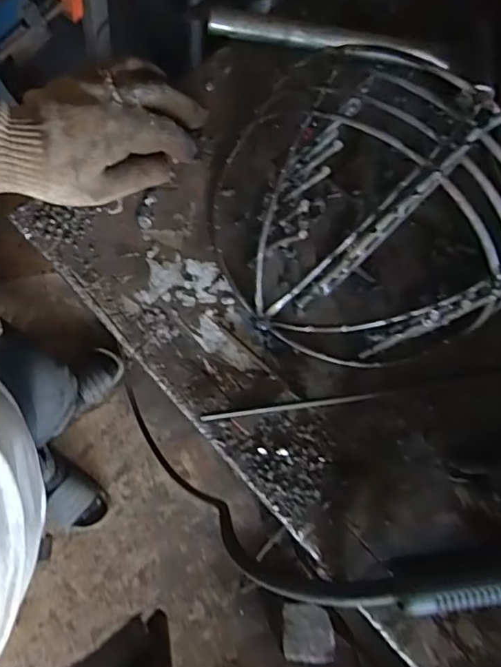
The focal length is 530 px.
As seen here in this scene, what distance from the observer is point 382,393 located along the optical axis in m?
0.42

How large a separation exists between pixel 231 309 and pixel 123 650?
26.8cm

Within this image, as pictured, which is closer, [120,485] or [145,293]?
[145,293]

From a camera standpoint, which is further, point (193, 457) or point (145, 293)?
point (193, 457)

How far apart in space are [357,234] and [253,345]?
0.382ft

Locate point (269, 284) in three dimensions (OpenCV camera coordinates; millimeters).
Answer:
(12, -41, 423)

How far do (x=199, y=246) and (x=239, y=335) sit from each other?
0.07 meters

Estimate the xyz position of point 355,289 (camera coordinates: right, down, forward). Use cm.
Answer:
(7.8, -3.9, 43.5)

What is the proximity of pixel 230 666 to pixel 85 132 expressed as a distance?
48.04 inches

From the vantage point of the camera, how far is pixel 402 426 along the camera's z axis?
1.404 ft

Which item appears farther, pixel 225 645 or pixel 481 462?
pixel 225 645

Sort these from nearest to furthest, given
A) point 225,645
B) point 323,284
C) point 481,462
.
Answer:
point 323,284 → point 481,462 → point 225,645

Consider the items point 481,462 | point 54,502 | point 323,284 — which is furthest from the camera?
point 54,502

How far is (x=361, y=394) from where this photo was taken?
0.42 m

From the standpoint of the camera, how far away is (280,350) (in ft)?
1.36

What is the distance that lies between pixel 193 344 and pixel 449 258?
0.22 meters

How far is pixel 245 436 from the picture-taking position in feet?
1.30

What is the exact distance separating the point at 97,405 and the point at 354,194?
94.7cm

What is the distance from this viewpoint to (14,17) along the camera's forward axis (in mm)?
950

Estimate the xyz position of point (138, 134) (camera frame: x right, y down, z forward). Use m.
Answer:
(-0.080, -0.142, 0.351)

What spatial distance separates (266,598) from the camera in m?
1.24

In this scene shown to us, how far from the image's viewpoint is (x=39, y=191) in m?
0.35

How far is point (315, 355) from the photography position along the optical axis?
0.42 metres
